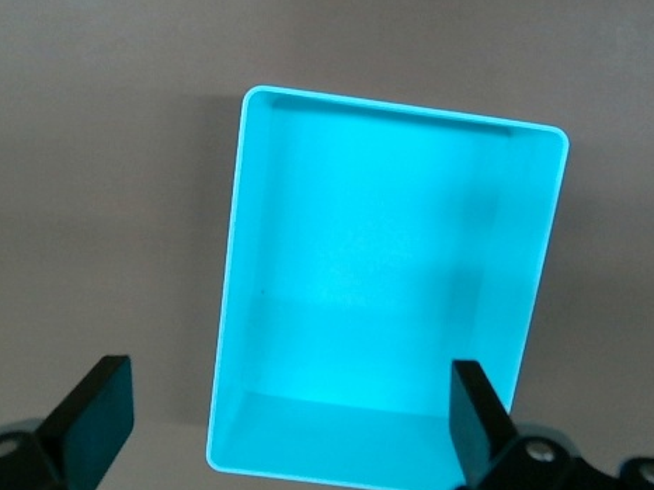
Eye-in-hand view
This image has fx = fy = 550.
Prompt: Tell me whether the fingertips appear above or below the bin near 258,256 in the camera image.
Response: The fingertips appear below the bin near 258,256 in the camera image.

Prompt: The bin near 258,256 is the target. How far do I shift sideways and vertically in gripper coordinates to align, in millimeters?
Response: You'd move 53 millimeters left and 55 millimeters down.

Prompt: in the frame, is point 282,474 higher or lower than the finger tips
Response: In the frame, point 282,474 appears lower than the finger tips.

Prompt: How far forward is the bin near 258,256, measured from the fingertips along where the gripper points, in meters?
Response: 0.333 meters ahead.

